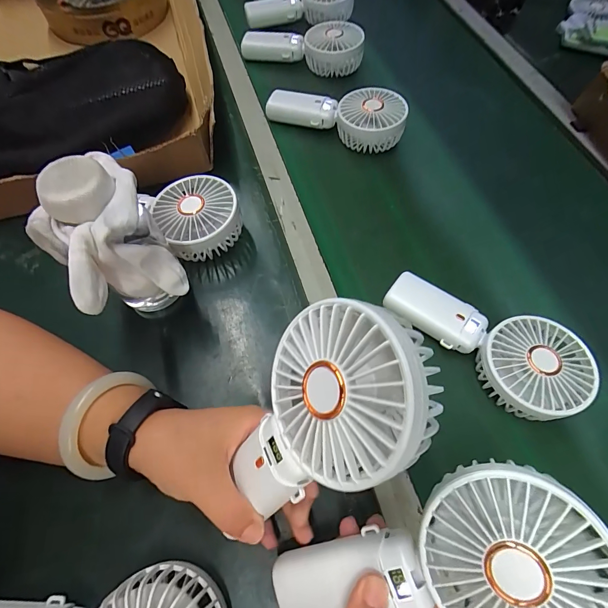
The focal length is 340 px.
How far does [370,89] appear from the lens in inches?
18.02

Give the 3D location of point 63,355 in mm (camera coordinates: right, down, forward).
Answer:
(-191, 41, 273)

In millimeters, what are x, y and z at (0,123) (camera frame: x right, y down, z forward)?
(-327, -195, 372)

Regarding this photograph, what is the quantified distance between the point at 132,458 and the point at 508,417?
1.012 ft

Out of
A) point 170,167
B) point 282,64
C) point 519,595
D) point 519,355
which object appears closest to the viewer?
point 519,595

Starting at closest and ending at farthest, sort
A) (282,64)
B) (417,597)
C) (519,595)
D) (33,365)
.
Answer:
(519,595)
(417,597)
(33,365)
(282,64)

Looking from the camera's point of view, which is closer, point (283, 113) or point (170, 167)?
point (170, 167)

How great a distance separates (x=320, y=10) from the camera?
0.58 m

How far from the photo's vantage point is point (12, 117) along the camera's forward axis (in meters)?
0.37

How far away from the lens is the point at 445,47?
2.405ft

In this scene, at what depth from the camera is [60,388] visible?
0.820 feet

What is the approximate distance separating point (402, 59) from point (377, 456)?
0.86 metres

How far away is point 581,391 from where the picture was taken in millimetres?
281

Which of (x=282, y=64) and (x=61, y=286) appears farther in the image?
(x=282, y=64)

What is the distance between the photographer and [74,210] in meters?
0.22

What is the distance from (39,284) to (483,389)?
1.474 feet

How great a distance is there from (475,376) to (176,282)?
279mm

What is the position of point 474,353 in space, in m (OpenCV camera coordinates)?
(0.161, 0.046, 0.326)

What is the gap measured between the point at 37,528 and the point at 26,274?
9.40 inches

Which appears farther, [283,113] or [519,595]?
[283,113]

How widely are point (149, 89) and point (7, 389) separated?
35.0cm

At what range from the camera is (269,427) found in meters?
0.21

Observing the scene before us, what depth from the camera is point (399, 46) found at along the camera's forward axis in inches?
28.26
